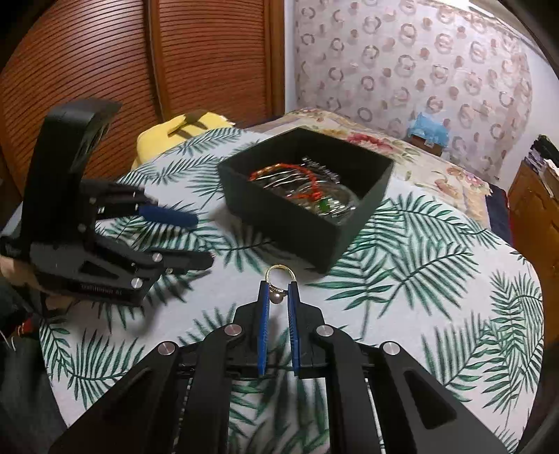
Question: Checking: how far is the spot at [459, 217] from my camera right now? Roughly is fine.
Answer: Approximately 21 cm.

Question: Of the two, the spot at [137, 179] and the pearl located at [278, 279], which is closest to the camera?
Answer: The pearl located at [278, 279].

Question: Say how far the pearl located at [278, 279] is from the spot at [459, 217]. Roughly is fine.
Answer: Approximately 24 cm.

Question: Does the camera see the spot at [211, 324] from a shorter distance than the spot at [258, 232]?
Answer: Yes.

